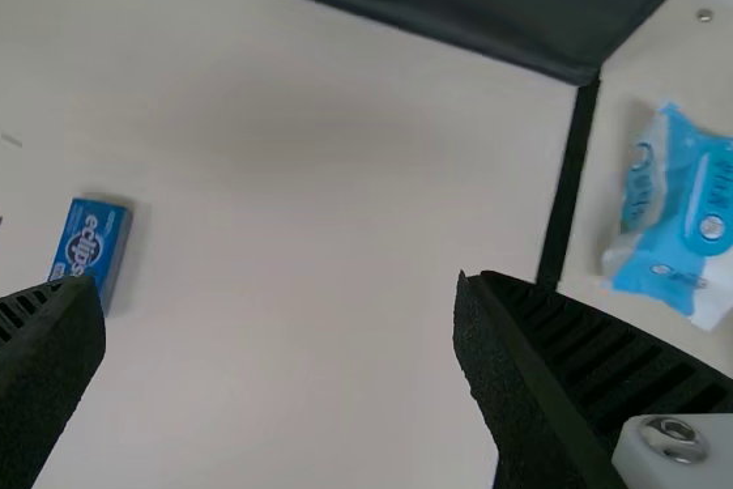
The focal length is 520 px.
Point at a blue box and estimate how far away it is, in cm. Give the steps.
Position in the image: (88, 246)
Edge pixels: (59, 242), (120, 259)
Size in the image = √((120 - 59)² + (259 - 242)²) = 63 px
Real size ≈ 4.2 cm
Distance from the camera = focal length · real size / size in the image = 520 · 4.2 / 63 = 34.7 cm
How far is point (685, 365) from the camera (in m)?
0.077
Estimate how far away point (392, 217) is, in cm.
38.6
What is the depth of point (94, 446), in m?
0.337
